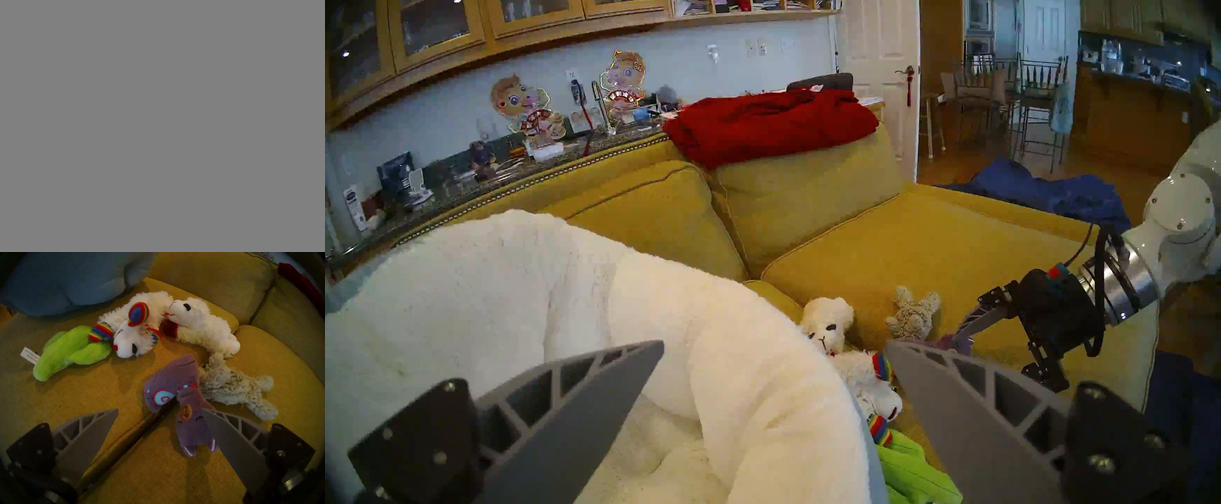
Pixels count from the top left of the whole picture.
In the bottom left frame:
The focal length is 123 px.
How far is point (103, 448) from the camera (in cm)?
14.3
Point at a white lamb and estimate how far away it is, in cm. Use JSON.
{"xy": [198, 328], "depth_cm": 20.9}
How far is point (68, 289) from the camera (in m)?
0.18
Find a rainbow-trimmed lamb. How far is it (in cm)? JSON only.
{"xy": [130, 340], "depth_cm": 16.3}
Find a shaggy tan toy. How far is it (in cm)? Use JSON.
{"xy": [232, 387], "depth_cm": 14.0}
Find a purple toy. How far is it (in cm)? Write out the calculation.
Location: (175, 385)
Edges: (165, 366), (196, 446)
Apparent size = sqrt((196 - 165)^2 + (446 - 366)^2) = 86 px
Real size ≈ 9.4 cm
Distance = focal length * real size / apparent size = 123 * 9.4 / 86 = 13.4 cm
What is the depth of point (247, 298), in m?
0.37
